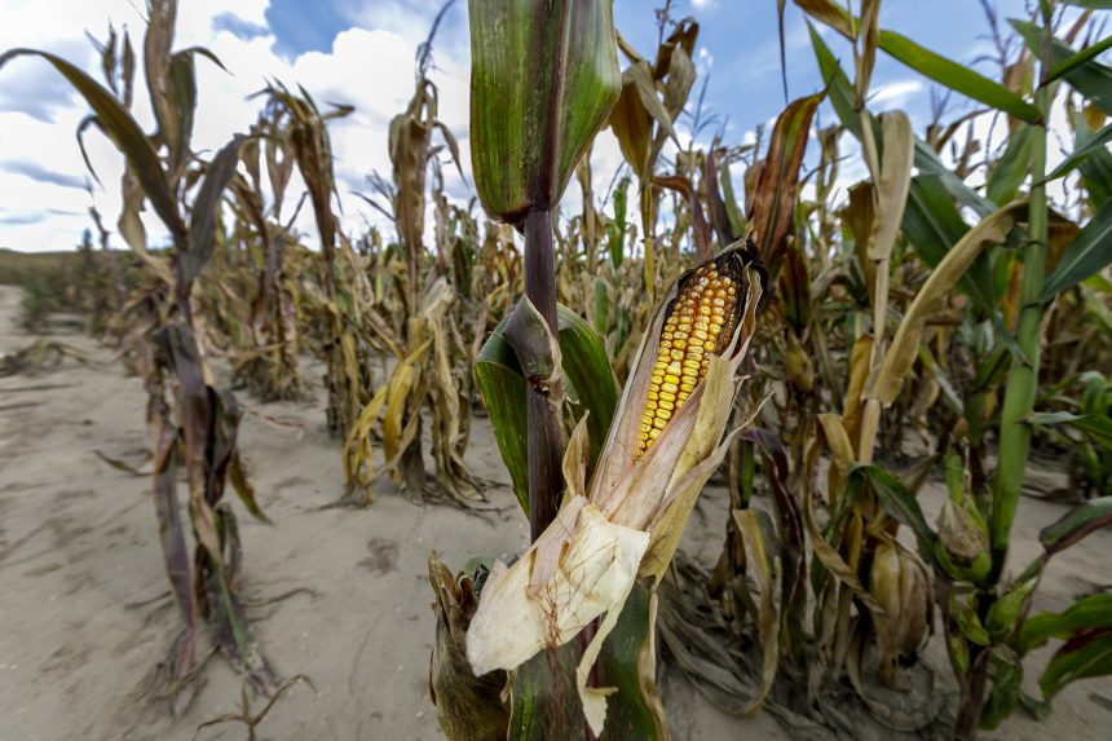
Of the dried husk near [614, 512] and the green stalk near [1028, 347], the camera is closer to the dried husk.
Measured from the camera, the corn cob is 0.357 metres away.
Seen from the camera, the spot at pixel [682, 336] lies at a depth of 0.360 metres.
